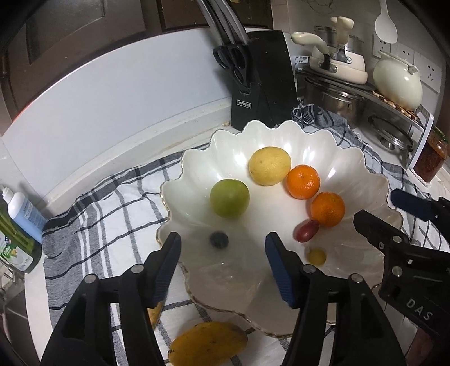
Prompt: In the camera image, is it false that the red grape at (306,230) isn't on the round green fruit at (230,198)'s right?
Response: yes

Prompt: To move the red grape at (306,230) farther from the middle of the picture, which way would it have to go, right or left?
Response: right

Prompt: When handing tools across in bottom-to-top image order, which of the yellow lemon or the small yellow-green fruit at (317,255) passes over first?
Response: the small yellow-green fruit

